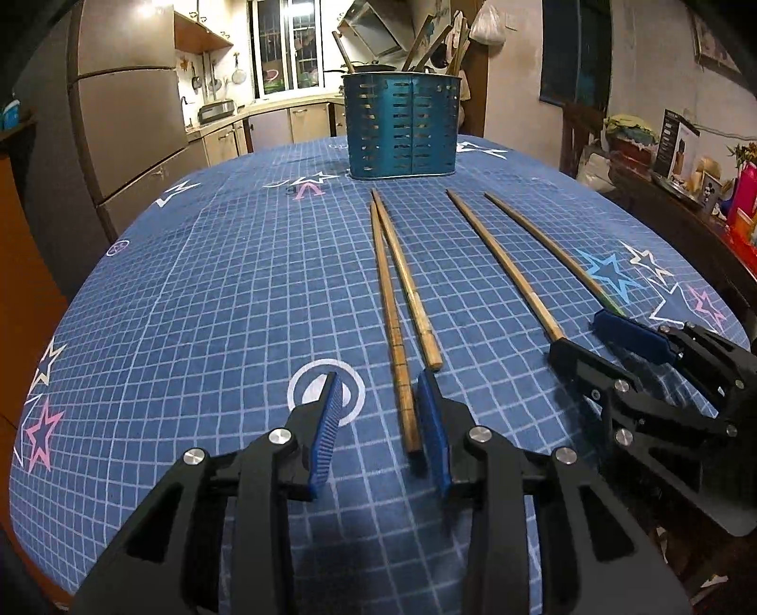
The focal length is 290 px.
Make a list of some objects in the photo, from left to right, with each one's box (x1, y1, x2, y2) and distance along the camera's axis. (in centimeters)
1. blue metal utensil holder: [343, 72, 461, 179], 29.6 cm
2. wooden chopstick: [370, 201, 422, 453], 10.8 cm
3. wooden chopstick: [371, 189, 442, 371], 13.9 cm
4. wooden chopstick: [446, 189, 565, 342], 14.2 cm
5. wooden chopstick: [484, 192, 625, 316], 17.1 cm
6. wooden chair: [559, 103, 604, 178], 114.3 cm
7. white plastic bag: [576, 153, 615, 194], 120.0 cm

